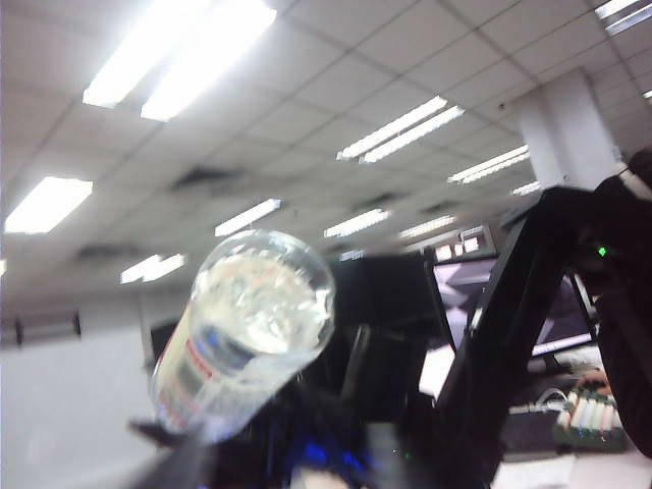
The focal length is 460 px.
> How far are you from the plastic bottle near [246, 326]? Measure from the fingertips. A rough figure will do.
10 centimetres
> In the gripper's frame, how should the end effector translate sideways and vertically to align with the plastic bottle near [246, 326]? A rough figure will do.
3 centimetres left, 4 centimetres down
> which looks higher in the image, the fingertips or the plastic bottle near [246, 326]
the plastic bottle near [246, 326]
